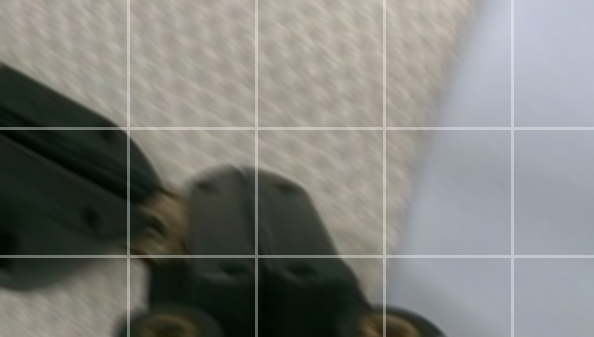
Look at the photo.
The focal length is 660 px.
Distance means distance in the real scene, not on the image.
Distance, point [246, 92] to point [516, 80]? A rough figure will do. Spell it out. Six centimetres.
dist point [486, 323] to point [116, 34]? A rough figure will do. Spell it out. Nine centimetres.
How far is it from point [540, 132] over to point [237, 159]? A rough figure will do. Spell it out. Six centimetres.
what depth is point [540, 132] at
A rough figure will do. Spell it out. Fourteen centimetres.
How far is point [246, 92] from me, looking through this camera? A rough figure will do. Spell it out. Thirteen centimetres.
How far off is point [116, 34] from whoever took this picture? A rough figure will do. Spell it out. Thirteen centimetres.
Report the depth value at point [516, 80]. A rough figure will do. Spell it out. Fourteen centimetres.
